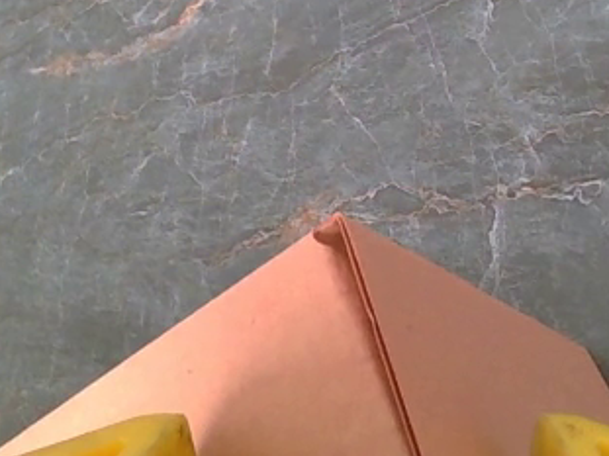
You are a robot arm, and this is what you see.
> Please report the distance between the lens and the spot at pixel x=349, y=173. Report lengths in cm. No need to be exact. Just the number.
22
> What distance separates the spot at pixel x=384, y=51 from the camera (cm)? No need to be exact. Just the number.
23
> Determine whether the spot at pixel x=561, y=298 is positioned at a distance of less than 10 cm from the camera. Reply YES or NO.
NO.
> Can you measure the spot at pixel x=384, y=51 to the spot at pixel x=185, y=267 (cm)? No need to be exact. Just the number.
9
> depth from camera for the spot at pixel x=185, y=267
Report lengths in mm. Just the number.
253
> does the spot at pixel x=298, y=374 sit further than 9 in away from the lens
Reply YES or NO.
NO.
